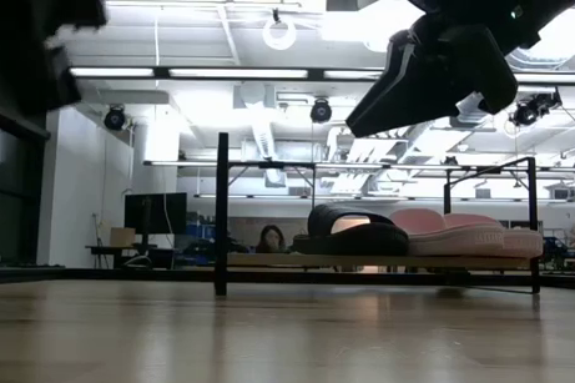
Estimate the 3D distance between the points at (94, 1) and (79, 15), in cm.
2.1
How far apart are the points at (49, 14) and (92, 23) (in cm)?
3.5
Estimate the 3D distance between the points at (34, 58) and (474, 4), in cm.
31.6
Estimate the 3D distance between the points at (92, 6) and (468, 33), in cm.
32.5
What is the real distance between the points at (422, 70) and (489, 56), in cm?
5.2
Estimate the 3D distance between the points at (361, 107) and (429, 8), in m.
0.088
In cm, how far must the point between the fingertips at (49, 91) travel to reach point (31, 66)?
2.0
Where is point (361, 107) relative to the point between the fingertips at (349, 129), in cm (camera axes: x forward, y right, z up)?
0.6, 1.0, 2.0
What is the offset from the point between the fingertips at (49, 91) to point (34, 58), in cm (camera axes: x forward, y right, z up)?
-1.2, -0.4, 2.1
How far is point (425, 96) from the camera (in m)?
0.303
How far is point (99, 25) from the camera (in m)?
0.396
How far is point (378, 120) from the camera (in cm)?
31.6
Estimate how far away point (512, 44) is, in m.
0.294
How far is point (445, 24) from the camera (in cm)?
24.4
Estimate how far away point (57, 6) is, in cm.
36.0
